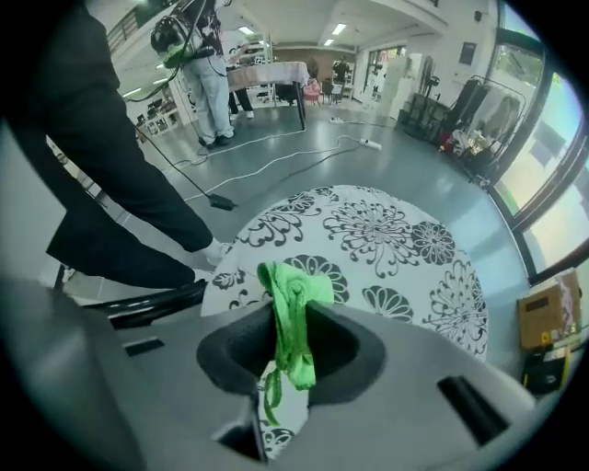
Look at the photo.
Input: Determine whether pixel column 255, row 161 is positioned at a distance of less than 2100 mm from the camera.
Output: Yes.
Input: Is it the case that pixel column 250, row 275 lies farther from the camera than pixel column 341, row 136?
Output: No.
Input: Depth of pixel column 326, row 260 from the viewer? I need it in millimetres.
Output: 159
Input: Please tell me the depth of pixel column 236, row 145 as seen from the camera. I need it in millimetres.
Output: 1232
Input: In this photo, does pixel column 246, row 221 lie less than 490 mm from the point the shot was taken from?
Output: No.
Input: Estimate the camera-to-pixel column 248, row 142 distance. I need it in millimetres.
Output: 1260
